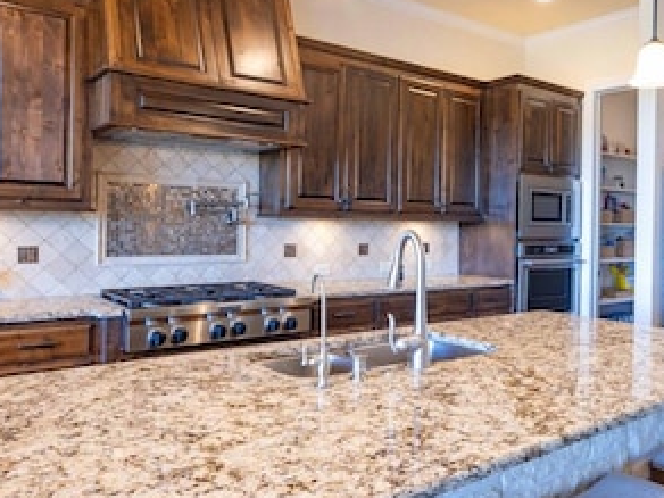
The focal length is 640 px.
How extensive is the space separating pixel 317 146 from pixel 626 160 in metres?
3.43

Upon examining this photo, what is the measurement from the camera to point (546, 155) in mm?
4555

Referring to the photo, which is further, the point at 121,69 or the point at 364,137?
the point at 364,137

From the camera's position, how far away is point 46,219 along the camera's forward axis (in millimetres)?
3516

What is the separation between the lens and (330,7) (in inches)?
173

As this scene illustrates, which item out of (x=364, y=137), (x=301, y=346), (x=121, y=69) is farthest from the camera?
(x=364, y=137)

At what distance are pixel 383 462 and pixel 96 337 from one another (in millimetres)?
2309

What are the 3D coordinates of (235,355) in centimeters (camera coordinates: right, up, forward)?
(-26, -30, 195)

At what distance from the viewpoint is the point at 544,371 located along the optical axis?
1632 millimetres

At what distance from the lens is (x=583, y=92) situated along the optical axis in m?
4.78

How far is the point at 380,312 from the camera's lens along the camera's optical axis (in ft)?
12.8

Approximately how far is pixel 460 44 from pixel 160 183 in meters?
2.66

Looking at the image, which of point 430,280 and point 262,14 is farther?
point 430,280

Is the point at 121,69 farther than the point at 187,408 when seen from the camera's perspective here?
Yes

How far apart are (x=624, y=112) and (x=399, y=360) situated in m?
4.95

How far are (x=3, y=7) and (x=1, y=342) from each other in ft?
4.71

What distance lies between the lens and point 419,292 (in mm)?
1856

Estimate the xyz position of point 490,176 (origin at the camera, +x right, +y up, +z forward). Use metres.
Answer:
(1.19, 0.54, 4.63)

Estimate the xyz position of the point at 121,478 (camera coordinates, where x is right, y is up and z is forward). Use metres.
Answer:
(-0.30, -0.35, 1.07)

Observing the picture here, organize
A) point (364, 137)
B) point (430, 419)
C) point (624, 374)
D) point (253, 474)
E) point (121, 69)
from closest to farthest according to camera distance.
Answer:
point (253, 474)
point (430, 419)
point (624, 374)
point (121, 69)
point (364, 137)

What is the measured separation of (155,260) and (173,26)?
4.12 feet

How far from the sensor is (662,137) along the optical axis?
363cm

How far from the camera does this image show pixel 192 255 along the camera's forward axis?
3.90 meters
